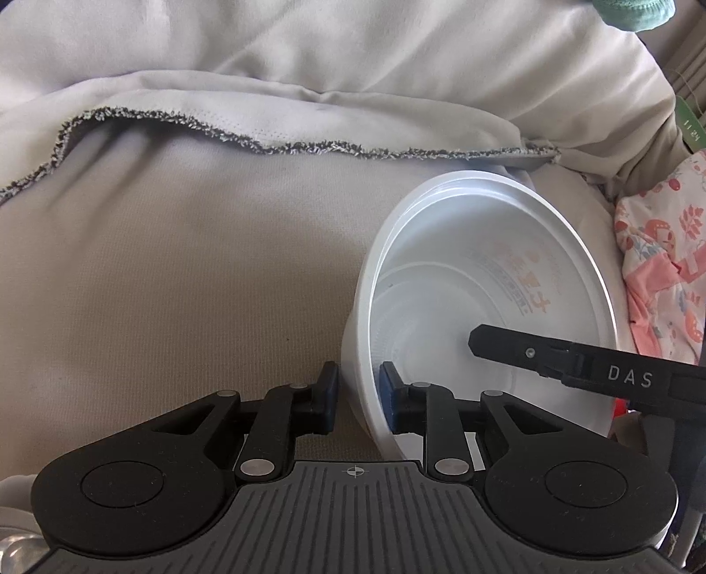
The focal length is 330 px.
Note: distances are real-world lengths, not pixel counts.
Prompt: how far between point (561, 246) and point (497, 248)
Answer in a sentence.
Response: The vector from point (561, 246) to point (497, 248) has a length of 34 mm.

Prompt: quick q: point (205, 61) farther from cam than point (497, 248)? Yes or no?
Response: Yes

Prompt: Tell me the distance from the viewpoint to point (146, 251). Answer in a sentence.
Response: Point (146, 251) has a depth from the camera of 162 mm.

Prompt: What's the depth of point (91, 143) in this frame? Answer in a sentence.
Response: In camera coordinates, point (91, 143) has a depth of 171 mm.

Prompt: What's the z-distance of point (561, 246) from the camera? Answer in a sentence.
Response: The camera depth at point (561, 246) is 142 mm.

Prompt: What distance is point (412, 79) from the camera at? Answer in a sentence.
Response: The camera's distance to point (412, 79) comes out to 289 mm.

